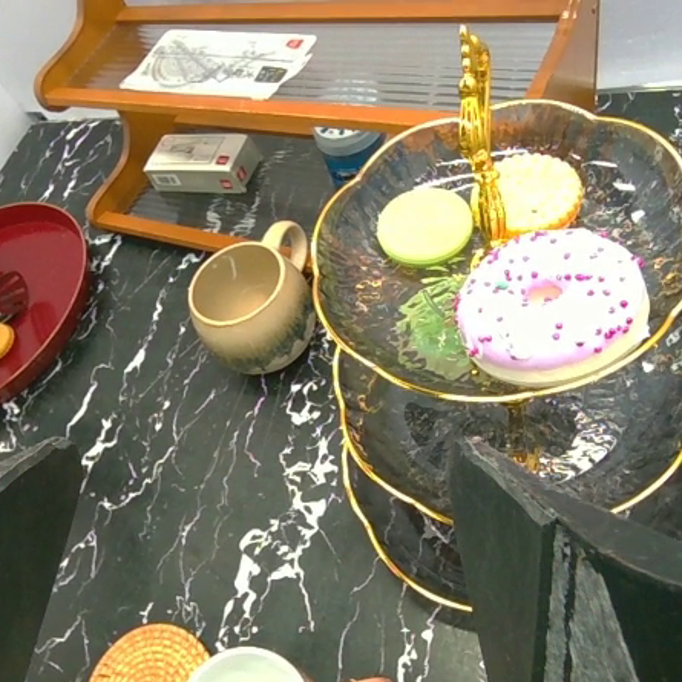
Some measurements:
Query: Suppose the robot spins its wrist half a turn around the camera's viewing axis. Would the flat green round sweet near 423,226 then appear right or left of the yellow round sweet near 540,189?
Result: right
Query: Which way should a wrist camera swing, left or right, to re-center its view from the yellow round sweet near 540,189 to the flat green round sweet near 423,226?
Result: left
